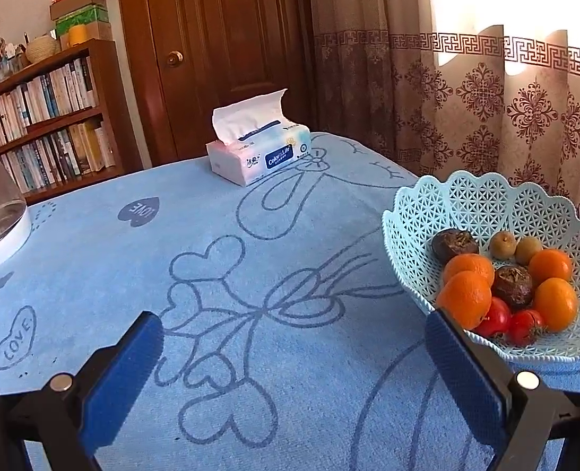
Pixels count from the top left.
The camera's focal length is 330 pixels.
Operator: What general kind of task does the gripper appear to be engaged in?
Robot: Handling objects on a table
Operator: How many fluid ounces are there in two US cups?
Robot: 16 fluid ounces
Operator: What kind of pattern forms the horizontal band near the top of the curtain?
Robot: A Greek key pattern
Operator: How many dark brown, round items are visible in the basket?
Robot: There are two dark brown, round items in the basket.
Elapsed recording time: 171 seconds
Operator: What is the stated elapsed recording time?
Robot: The stated elapsed recording time is 171 seconds.
Operator: Is the blue tablecloth near 128,272 further back in the scene than the tissue pack near 258,153?
Robot: No.
